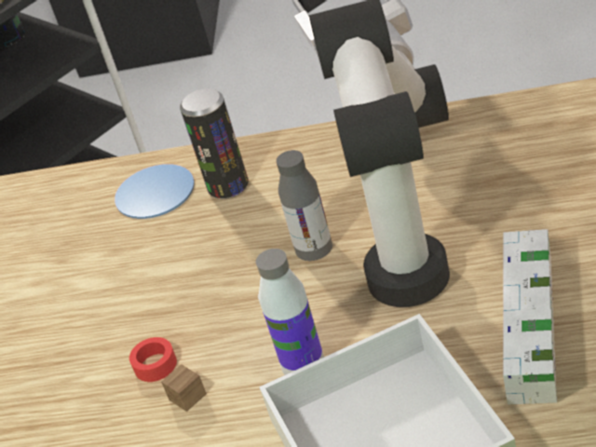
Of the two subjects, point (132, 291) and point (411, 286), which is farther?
point (132, 291)

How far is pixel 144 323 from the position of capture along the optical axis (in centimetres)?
131.4

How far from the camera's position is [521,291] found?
46.01 inches

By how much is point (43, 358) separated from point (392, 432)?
0.417 m

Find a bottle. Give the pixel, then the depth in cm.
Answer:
(287,312), 113.7 cm

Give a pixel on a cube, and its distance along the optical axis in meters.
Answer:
(183, 387), 1.185 meters

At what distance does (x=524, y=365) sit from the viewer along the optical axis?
1095mm

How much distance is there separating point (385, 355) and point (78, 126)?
44.87 inches

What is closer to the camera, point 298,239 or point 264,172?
point 298,239

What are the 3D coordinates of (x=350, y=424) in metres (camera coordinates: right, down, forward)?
(0.050, 0.193, 1.137)

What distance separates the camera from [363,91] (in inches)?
45.23

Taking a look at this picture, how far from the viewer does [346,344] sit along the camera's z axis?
1223 mm

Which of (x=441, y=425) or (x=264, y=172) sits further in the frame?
(x=264, y=172)

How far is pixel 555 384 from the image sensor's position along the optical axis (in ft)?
3.633

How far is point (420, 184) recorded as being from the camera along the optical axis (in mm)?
1396

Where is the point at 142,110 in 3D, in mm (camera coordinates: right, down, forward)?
(-394, -288, 3014)

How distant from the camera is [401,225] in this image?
1194mm

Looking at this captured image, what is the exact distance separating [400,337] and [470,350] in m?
0.073

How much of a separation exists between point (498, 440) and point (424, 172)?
434mm
